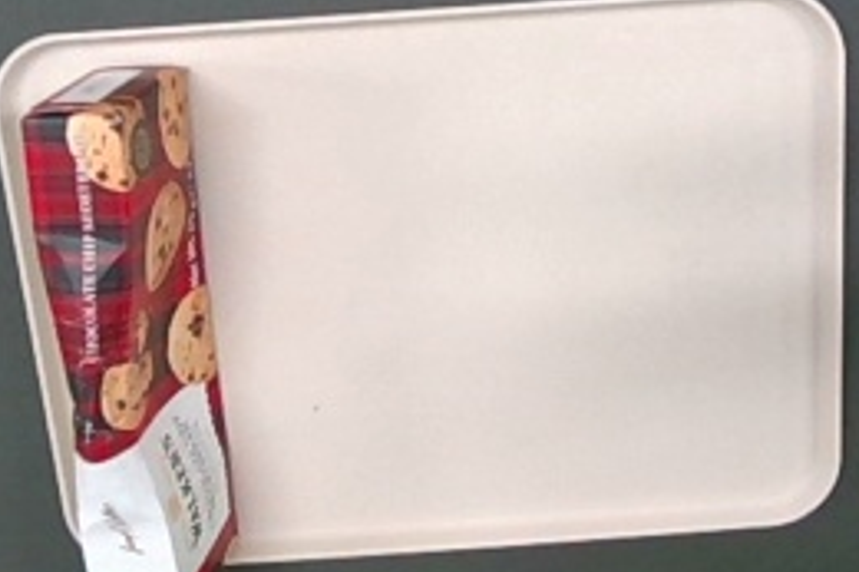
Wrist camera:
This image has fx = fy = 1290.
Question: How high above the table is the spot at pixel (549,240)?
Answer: Its height is 0.000 metres.

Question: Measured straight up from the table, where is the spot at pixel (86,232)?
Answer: Its height is 0.094 metres.

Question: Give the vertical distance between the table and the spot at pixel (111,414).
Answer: Its height is 0.090 metres.

